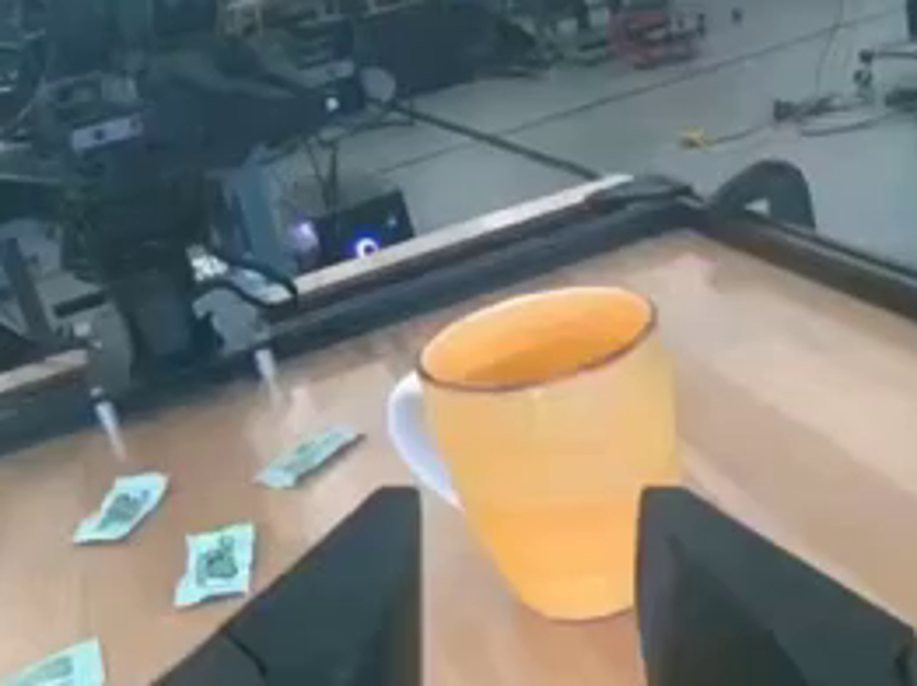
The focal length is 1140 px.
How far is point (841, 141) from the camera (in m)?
3.99
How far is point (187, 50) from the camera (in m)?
0.58
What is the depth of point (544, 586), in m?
0.41
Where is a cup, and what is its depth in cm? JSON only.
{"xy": [533, 414], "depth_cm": 37.1}
